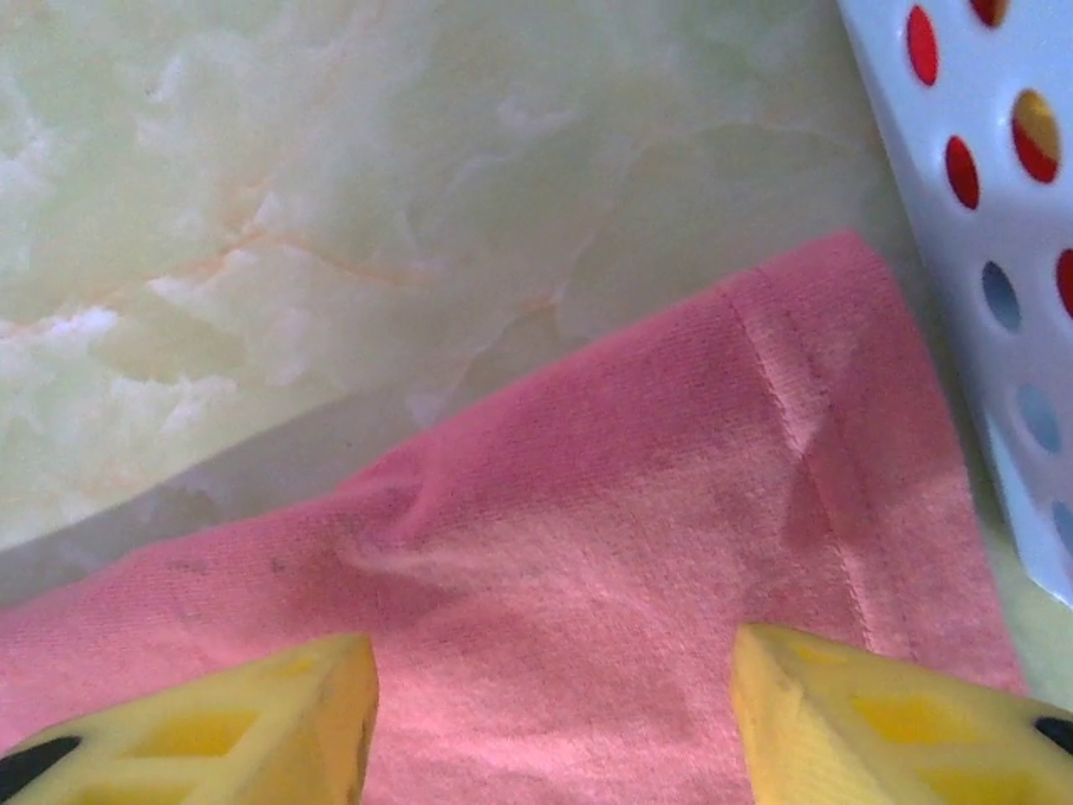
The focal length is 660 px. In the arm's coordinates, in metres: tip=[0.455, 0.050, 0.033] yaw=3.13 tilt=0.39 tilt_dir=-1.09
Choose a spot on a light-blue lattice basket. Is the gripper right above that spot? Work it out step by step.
Light-blue lattice basket: pixel (1003, 218)
Spot straight below the gripper: (558, 646)
Offset right in the picture: about 0.051 m
Offset up in the picture: about 0.057 m
Picture right, in the arm's axes = (cos(yaw), sin(yaw)) = (cos(3.13), sin(3.13)) = (-1.000, 0.012)
Picture up, in the arm's axes = (-sin(yaw), cos(yaw)) = (-0.012, -1.000)
Move = offset right * picture right + offset up * picture up = 0.051 * (-1.000, 0.012) + 0.057 * (-0.012, -1.000) = (-0.052, -0.056) m
Target = tip + move = (0.455, 0.050) + (-0.052, -0.056) = (0.403, -0.006) m
Distance to move = sqrt((-0.052)^2 + (-0.056)^2) = 0.076 m
Lined up (within 0.02 m)? 0.076 >= 0.02, so no
